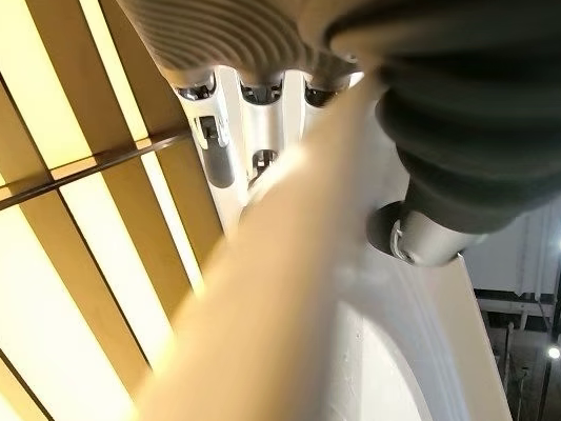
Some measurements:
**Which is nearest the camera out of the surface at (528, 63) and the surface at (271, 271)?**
surface at (528, 63)

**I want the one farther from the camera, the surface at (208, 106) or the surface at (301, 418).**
surface at (208, 106)

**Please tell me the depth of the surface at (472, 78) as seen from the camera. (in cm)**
5.5

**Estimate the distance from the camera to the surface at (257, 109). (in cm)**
13.7

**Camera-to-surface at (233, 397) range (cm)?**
7.3

